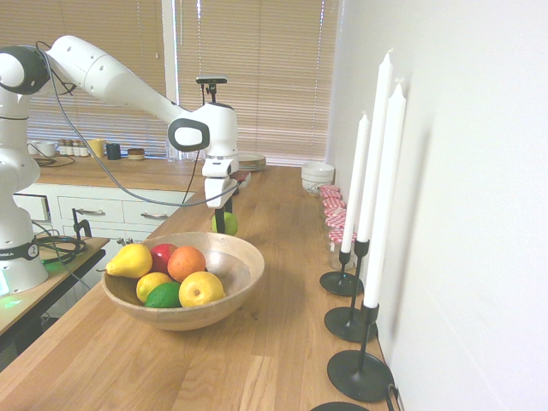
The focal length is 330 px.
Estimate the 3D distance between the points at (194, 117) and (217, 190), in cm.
19.2
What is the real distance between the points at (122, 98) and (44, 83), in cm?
17.0
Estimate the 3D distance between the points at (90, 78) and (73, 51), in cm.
6.5
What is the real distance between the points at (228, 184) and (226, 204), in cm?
8.8
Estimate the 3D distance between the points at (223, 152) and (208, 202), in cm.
13.3
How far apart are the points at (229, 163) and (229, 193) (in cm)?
9.8
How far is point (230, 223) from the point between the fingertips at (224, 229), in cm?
3.5
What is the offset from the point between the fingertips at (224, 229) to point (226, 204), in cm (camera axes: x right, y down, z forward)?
0.3, -7.2, 1.1
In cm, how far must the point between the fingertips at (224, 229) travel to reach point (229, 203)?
7.6
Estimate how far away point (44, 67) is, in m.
0.762
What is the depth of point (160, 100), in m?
0.918
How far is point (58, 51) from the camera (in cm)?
77.3
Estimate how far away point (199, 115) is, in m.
0.836
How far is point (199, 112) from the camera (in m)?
0.838
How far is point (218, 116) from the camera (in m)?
0.827
